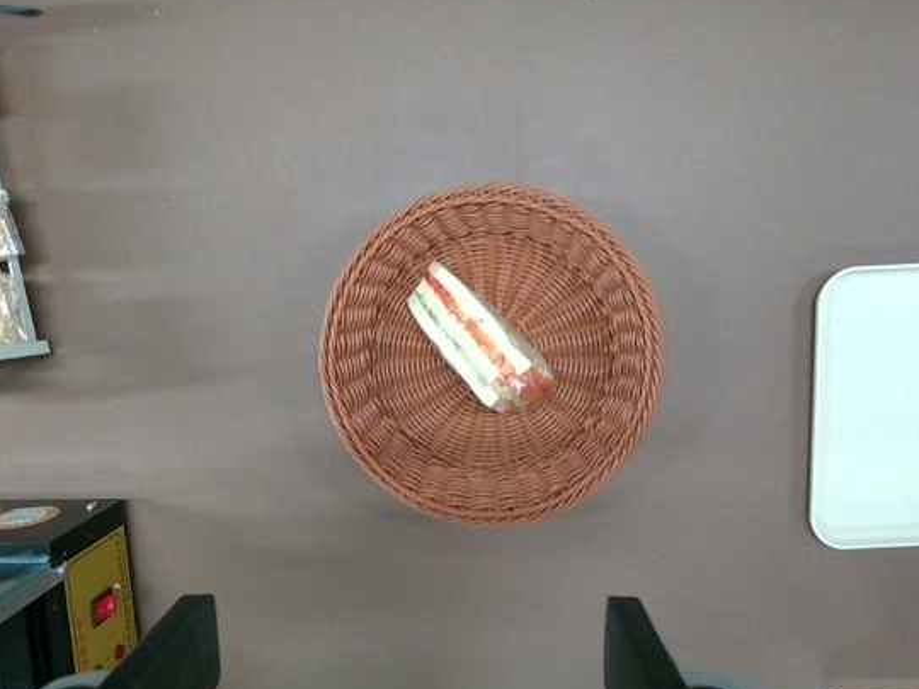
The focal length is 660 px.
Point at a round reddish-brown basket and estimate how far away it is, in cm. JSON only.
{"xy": [376, 404], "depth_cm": 60.6}
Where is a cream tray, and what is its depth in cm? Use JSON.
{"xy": [913, 404], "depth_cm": 60.8}
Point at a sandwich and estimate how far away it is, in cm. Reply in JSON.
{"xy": [479, 339], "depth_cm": 50.9}
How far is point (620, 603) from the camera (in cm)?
14.1
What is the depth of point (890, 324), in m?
0.597
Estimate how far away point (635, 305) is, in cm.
55.0
